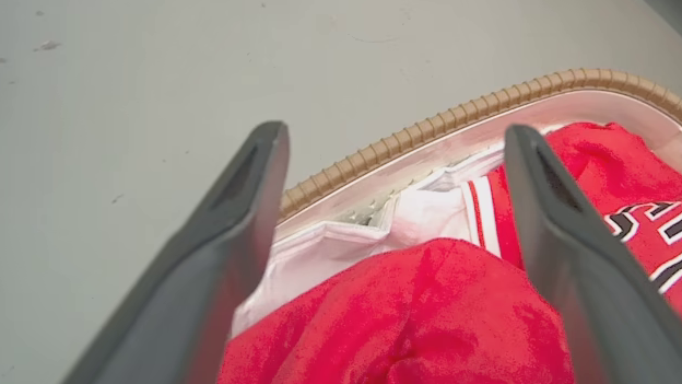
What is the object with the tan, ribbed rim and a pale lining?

A lined basket

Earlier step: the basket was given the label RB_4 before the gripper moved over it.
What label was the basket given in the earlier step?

RB_4

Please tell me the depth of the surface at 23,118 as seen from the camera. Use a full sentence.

In camera coordinates, the surface at 23,118 has a depth of 42.7 centimeters.

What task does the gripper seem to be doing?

It seems to be picking up or placing fabric items in a lined basket.

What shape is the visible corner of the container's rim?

The visible corner of the rim is rounded.

